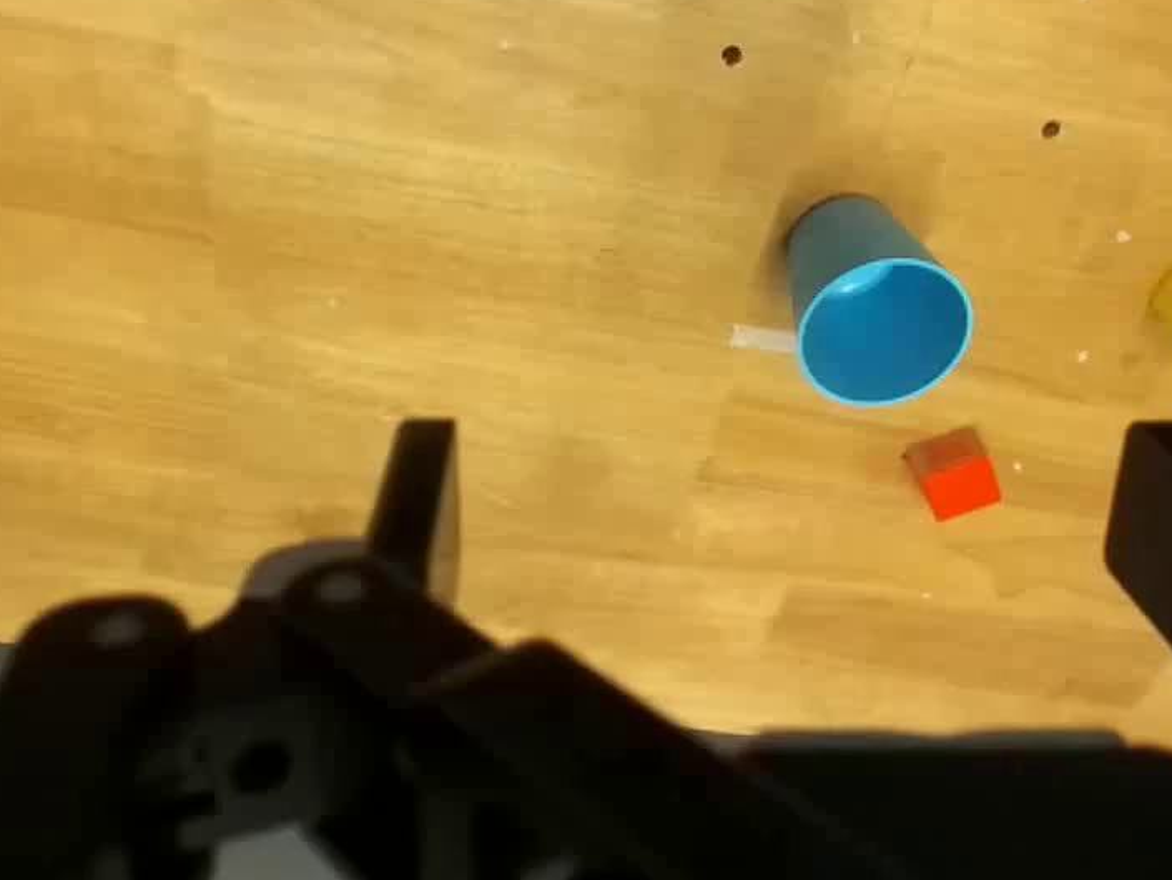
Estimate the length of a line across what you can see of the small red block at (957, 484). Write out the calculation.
Actual size ≈ 4.7 cm
Opposite edges: (939, 434), (968, 514)
Apparent size = √((968 - 939)² + (514 - 434)²) = 85 px
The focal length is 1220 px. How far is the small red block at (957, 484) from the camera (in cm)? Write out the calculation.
Distance from the camera = focal length · actual size / apparent size = 1220 · 4.7 / 85 = 67.5 cm
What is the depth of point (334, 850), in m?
0.112
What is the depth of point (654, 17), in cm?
56.1
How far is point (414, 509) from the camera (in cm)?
12.9
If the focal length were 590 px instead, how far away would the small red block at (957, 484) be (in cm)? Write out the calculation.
Distance from the camera = focal length · actual size / apparent size = 590 · 4.7 / 85 = 32.6 cm
